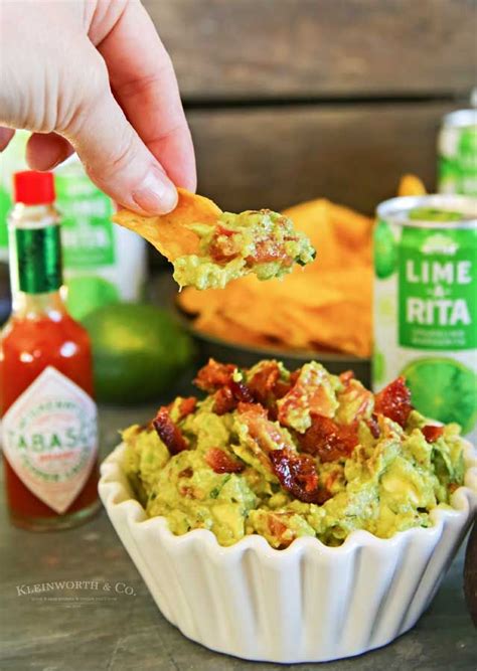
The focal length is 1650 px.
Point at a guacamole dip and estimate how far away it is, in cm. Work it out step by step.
Pixel: (292, 457)
Endpoints: (126, 454), (461, 460)
Span in pixels = sqrt((461 - 126)**2 + (460 - 454)**2) = 335 px
Real span ~ 13.0 cm
Distance = focal length * real span / span in pixels = 1650 * 13.0 / 335 = 64.0 cm
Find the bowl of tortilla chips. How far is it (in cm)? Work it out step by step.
Pixel: (300, 298)
Endpoints: (205, 356), (423, 191)
Span in pixels = sqrt((423 - 205)**2 + (356 - 191)**2) = 273 px
Real span ~ 14.5 cm
Distance = focal length * real span / span in pixels = 1650 * 14.5 / 273 = 87.6 cm
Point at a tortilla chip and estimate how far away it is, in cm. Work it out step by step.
Pixel: (173, 224)
Endpoints: (113, 220), (221, 212)
Span in pixels = sqrt((221 - 113)**2 + (220 - 212)**2) = 108 px
Real span ~ 4.3 cm
Distance = focal length * real span / span in pixels = 1650 * 4.3 / 108 = 65.7 cm
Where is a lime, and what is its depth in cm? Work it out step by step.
Pixel: (136, 352)
Endpoints: (88, 315), (174, 380)
Span in pixels = sqrt((174 - 88)**2 + (380 - 315)**2) = 108 px
Real span ~ 5.7 cm
Distance = focal length * real span / span in pixels = 1650 * 5.7 / 108 = 87.1 cm
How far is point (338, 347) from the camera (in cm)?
84.6
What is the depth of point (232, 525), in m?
0.614
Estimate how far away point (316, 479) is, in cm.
62.6
